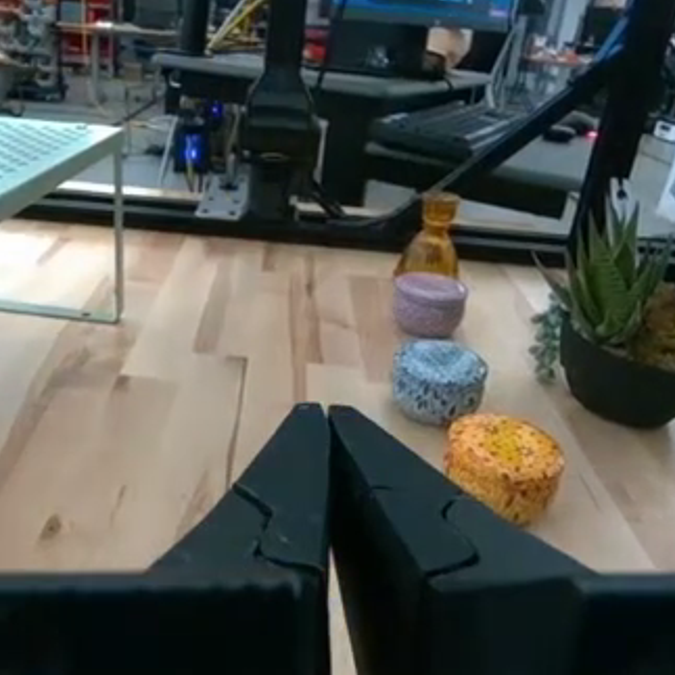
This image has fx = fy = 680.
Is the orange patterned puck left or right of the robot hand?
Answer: Right
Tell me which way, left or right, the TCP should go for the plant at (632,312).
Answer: Right
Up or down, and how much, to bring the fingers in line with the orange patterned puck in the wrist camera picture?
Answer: 14.0 centimeters down
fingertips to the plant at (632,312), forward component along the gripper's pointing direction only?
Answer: 31.8 centimeters
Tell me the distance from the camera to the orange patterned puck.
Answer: 36.2 centimeters
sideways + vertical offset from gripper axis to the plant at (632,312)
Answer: 22.8 centimeters right, then 9.3 centimeters down
